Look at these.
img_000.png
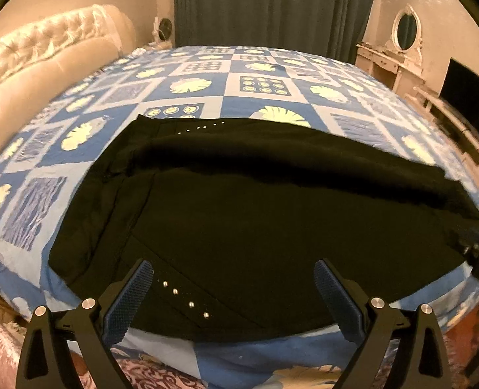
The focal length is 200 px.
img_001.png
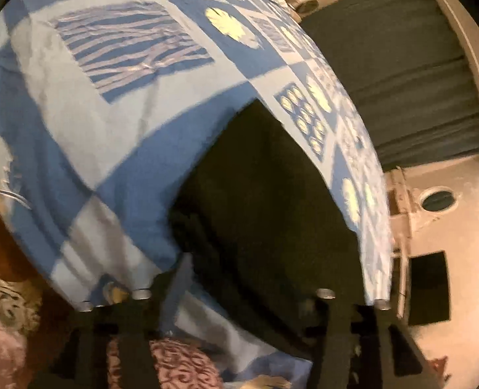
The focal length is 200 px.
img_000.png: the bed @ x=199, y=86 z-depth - 0.529 m
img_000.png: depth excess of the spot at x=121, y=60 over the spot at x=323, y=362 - 0.852 m
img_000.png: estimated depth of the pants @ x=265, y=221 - 0.218 m
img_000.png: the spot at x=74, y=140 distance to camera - 0.354 m
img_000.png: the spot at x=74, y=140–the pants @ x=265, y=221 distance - 0.474 m
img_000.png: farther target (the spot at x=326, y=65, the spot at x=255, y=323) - the spot at x=326, y=65
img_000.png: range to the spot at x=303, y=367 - 0.131 m
